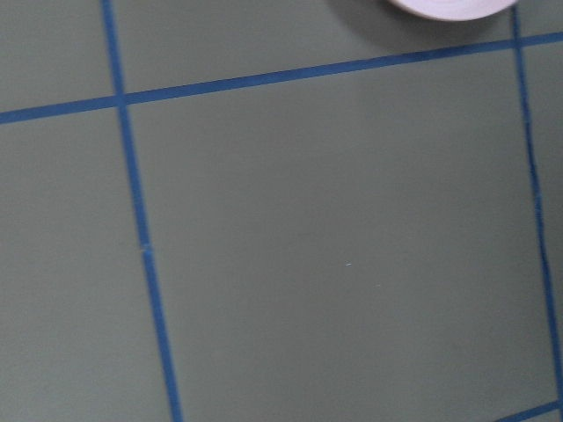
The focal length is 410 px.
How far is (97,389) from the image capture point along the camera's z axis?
35.7 cm

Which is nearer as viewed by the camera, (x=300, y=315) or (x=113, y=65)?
(x=113, y=65)

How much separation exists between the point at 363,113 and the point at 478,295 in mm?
231

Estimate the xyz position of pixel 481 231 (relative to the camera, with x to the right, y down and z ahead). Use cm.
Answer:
(21.5, 2.0, 44.0)

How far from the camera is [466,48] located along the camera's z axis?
0.433 meters

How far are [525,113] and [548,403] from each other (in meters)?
0.326

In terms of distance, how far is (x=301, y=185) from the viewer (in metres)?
0.396

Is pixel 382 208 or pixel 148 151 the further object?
pixel 382 208

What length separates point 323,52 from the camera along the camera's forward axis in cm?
39.8

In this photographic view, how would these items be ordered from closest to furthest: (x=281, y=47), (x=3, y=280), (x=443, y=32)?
1. (x=3, y=280)
2. (x=281, y=47)
3. (x=443, y=32)

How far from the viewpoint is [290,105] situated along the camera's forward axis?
39.2 centimetres

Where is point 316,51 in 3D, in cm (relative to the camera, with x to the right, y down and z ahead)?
(3.3, -15.7, 39.6)

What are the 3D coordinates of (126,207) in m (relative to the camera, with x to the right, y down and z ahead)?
(-0.137, -0.006, 0.360)

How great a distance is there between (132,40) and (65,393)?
313 millimetres

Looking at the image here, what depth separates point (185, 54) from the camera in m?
0.369

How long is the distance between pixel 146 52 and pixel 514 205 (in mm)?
407

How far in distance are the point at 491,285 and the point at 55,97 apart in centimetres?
46.5

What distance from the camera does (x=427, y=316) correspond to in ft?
1.407

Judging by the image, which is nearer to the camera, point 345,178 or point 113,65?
point 113,65

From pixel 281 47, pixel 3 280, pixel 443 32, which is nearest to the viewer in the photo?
pixel 3 280

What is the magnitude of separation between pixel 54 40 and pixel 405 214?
36.0 cm

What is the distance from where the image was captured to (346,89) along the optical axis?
15.92 inches

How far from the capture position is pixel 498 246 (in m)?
0.445
